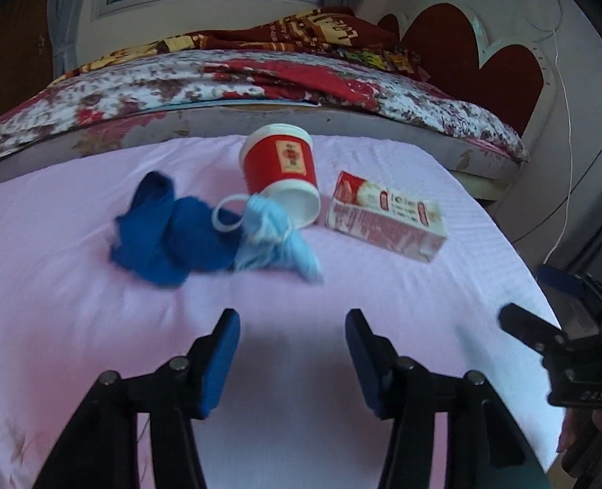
(1) Is pixel (312, 70) nearer to the point the photo was taken from than pixel (420, 265)? (yes/no)
Solution: no
(2) Give the 3D distance separating pixel (297, 181) and pixel (139, 62).
Solution: 83.3 cm
(3) Is pixel (407, 311) nearer to the point the photo was taken from than pixel (139, 62)? (yes/no)
Solution: yes
(4) Estimate how far pixel (124, 388) lies from pixel (328, 412) in the physical scene.
Solution: 10.9 cm
(5) Estimate the true distance between pixel (420, 265) and pixel (312, 70).
Solution: 41.7 cm
(6) Could you figure out which of pixel (328, 412) and pixel (124, 388) is farther away?
Solution: pixel (328, 412)
(7) Depth estimate for pixel (297, 181), please.
Solution: 18.1 cm
